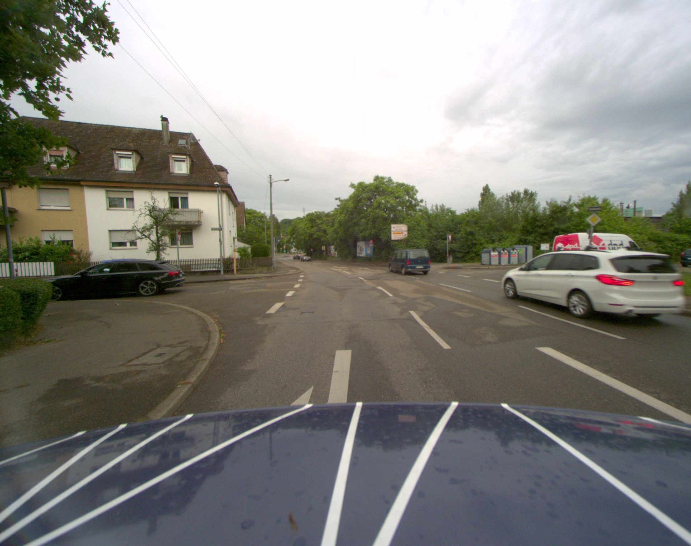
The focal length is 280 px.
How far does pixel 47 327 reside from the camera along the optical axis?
693cm

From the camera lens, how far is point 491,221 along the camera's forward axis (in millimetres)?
34985

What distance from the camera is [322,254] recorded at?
76853mm

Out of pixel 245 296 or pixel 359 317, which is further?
pixel 245 296

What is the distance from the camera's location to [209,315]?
8.56 metres

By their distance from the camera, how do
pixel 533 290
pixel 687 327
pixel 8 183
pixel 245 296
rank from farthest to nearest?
1. pixel 245 296
2. pixel 533 290
3. pixel 8 183
4. pixel 687 327

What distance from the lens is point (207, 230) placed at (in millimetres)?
22992

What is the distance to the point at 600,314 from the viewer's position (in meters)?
5.71

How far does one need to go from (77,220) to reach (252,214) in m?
55.9

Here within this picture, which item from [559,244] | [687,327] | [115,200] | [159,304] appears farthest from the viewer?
[115,200]

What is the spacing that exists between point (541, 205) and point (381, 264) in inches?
923

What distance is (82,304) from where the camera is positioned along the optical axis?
33.4ft

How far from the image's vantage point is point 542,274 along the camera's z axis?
292 inches

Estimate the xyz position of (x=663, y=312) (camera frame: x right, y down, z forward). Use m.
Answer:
(5.62, 0.69, 4.71)

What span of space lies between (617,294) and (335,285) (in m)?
11.5

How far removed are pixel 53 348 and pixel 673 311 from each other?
10.9 metres

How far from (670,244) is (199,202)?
4852cm

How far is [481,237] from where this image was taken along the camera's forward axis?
3426 cm

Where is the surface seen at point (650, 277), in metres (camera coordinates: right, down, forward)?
(5.64, 0.09, 4.90)

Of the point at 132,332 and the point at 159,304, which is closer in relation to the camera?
the point at 132,332

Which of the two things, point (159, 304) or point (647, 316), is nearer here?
point (647, 316)

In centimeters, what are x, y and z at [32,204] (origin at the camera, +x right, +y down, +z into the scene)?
(-2087, -461, 1997)

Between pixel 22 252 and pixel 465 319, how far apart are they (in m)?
24.4
